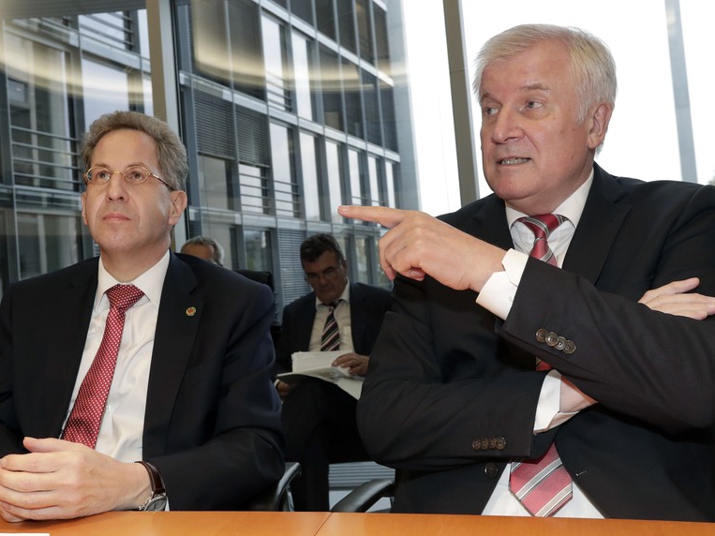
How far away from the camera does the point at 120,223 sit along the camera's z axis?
87.3 inches

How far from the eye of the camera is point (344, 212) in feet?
5.26

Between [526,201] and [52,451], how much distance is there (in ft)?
3.98

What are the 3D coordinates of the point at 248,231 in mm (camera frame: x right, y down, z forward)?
(-760, -252, 5340)

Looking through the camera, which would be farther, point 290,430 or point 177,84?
point 177,84

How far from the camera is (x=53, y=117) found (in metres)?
5.56

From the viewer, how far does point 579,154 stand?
73.4 inches

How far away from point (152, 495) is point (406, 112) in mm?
3526

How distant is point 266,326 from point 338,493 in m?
2.89

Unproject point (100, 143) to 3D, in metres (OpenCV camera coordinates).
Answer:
(-0.77, -0.37, 2.30)

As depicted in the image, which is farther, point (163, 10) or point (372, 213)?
point (163, 10)

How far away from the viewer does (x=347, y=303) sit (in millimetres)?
4750

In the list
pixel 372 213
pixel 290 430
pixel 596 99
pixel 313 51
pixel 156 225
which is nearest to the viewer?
pixel 372 213

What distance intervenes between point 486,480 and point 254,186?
13.0ft

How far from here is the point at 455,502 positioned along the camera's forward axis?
5.26ft

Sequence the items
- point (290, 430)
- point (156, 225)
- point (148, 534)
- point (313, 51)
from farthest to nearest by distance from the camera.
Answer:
point (313, 51)
point (290, 430)
point (156, 225)
point (148, 534)

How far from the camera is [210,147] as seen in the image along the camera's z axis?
5366mm

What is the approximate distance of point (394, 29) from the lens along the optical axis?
4814 mm

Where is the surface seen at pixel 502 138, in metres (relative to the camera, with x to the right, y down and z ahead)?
(0.35, -0.31, 1.84)

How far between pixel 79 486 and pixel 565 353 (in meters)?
0.93

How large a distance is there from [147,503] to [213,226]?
153 inches

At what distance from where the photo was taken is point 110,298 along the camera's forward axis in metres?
2.22

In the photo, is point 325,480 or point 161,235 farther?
point 325,480
